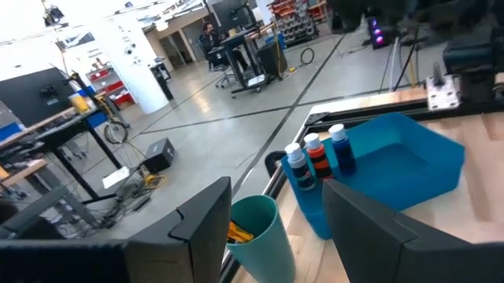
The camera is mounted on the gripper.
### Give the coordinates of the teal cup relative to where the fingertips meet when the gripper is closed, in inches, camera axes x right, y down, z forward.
(0.0, 4.6, 7.8)

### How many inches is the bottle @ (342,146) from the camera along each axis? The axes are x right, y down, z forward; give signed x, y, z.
(6.5, 0.2, 18.9)

